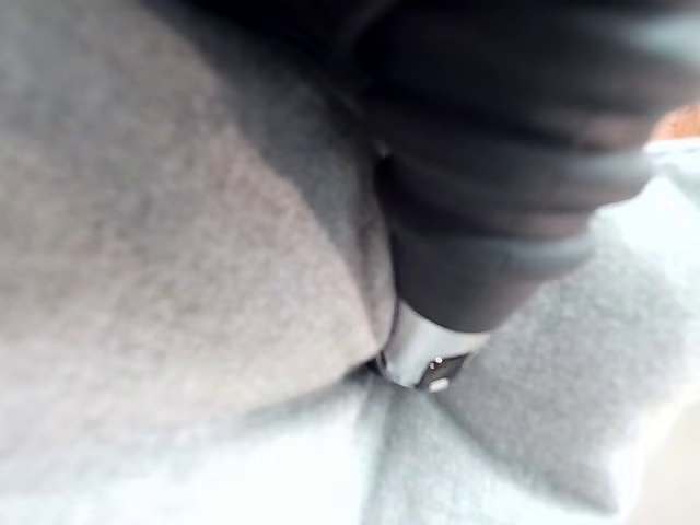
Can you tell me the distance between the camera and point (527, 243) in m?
0.06

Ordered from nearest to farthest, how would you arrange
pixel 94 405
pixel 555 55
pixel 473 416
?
pixel 555 55 → pixel 94 405 → pixel 473 416

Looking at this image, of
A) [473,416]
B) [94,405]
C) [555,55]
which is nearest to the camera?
[555,55]

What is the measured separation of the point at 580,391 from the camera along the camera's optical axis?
8.2 cm

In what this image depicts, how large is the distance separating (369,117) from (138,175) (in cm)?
4.3

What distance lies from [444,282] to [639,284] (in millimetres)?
49

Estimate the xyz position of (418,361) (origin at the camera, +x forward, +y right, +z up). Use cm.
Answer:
(9.1, 1.6, -2.4)

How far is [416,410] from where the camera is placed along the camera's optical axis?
0.10m

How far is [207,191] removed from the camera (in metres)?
0.07

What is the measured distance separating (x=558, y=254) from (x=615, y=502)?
6.8 cm

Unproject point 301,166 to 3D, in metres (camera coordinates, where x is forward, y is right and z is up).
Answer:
(0.062, -0.011, 0.020)

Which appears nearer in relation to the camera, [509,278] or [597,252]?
[509,278]

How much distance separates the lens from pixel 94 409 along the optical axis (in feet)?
0.21

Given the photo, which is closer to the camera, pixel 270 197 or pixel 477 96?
pixel 477 96

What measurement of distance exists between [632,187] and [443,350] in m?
0.06

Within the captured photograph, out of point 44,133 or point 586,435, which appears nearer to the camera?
point 44,133

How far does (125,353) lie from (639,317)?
0.366 ft

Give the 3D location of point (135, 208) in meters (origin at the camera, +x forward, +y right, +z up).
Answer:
(0.061, -0.041, 0.012)

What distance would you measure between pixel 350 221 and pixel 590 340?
6.4cm

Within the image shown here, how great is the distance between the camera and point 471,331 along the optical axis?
8.1 centimetres

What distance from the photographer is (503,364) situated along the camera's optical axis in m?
0.09

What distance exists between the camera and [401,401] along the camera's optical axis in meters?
0.10

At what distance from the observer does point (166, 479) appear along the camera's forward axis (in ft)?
0.23
